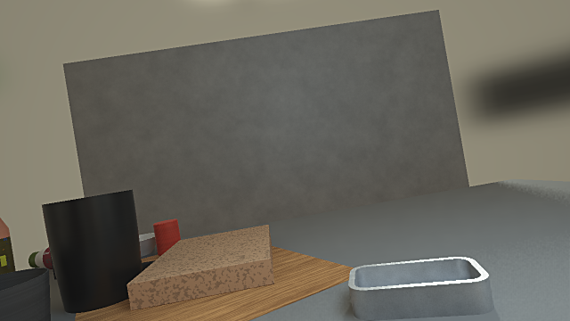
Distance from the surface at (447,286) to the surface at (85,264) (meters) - 0.352 meters
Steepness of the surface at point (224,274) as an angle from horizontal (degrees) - 90 degrees
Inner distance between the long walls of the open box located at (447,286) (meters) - 0.047 meters
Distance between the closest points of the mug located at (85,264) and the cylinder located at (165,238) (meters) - 0.104 meters
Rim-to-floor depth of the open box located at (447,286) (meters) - 0.018 meters
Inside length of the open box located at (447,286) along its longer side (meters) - 0.090 meters
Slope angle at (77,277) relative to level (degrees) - 86 degrees
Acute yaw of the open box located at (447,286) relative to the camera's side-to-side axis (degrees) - 13 degrees
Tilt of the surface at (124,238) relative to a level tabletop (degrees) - 88 degrees
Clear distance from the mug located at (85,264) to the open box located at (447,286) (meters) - 0.258 meters
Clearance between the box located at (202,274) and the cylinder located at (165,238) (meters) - 0.043 meters
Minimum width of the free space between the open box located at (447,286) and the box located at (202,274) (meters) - 0.095 meters
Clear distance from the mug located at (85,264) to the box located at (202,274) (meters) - 0.011 meters
